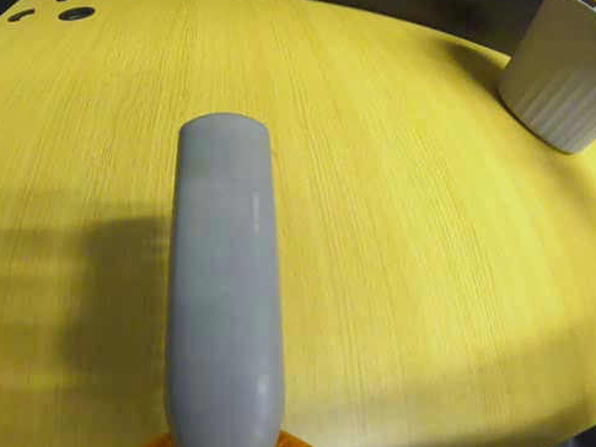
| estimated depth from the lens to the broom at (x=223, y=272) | 0.110 metres. |
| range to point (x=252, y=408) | 0.094 metres. |
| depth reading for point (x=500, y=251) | 0.333 metres. |
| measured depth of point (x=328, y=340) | 0.242 metres. |
